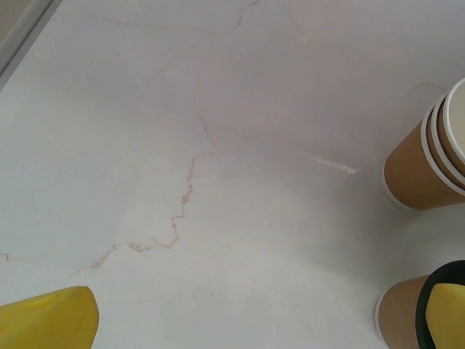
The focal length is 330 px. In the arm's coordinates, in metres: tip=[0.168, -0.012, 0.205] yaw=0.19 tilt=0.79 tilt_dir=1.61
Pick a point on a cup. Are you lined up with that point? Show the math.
Cup: pixel (400, 308)
Spot straight below the gripper: (225, 297)
Offset right in the image ≈ 0.127 m
Offset up in the image ≈ -0.009 m
Image right, in the arm's axes = (cos(yaw), sin(yaw)) = (cos(0.19), sin(0.19)) = (0.982, 0.189)
Image up, in the arm's axes = (-sin(yaw), cos(yaw)) = (-0.189, 0.982)
Move = offset right * image right + offset up * image up = 0.127 * (0.982, 0.189) + (-0.009) * (-0.189, 0.982) = (0.126, 0.015) m
Target = tip + move = (0.168, -0.012) + (0.126, 0.015) = (0.294, 0.003) m
Distance to move = sqrt(0.126^2 + 0.015^2) = 0.127 m
Lined up (within 0.02 m)? 0.127 >= 0.02, so no
